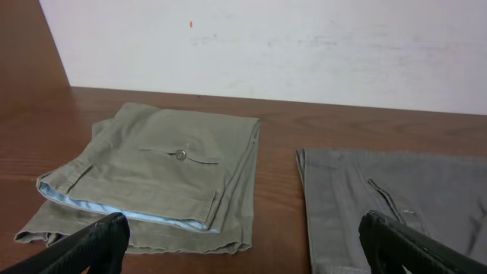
[request] If grasping right here misses the button located at [179, 152], was the gripper too far to the left or right in the camera view?
[A] right
[B] left
[reply] [A]
[request] If the gripper moves left in the camera's view, relative to the button located at [179, 152] is it heading away from it or toward it?
[A] away from it
[B] toward it
[reply] [B]
